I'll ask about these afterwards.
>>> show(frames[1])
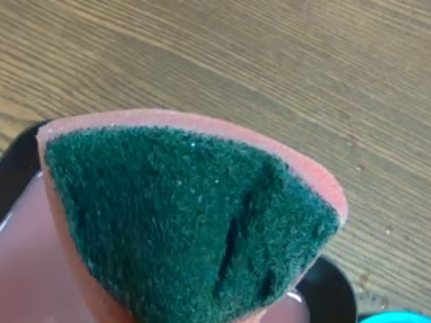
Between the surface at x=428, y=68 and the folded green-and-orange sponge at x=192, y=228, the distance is 14 inches.
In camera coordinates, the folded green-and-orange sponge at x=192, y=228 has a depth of 4 inches.
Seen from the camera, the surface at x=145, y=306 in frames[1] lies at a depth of 3 inches.
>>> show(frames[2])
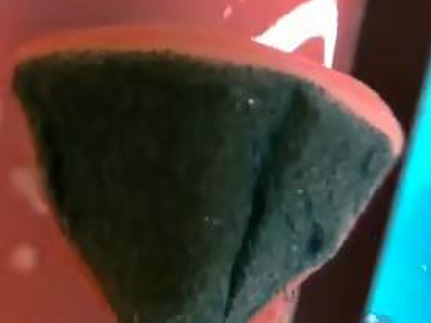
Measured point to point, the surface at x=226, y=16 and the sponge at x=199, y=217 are 4 inches apart.
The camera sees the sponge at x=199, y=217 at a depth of 3 inches.
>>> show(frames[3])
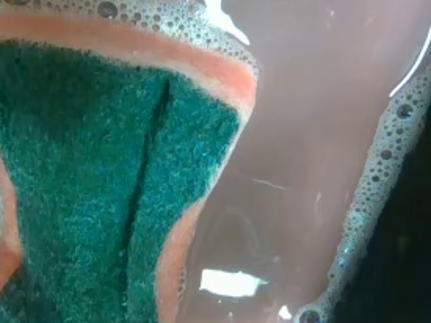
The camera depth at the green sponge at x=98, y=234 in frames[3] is 4 inches.
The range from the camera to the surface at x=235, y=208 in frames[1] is 4 inches.
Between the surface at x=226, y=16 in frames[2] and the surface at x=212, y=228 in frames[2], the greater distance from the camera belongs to the surface at x=226, y=16 in frames[2].
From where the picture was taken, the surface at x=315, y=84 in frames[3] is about 4 inches away.
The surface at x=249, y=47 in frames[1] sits 14 inches from the camera.
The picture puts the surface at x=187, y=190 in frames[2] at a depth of 3 inches.
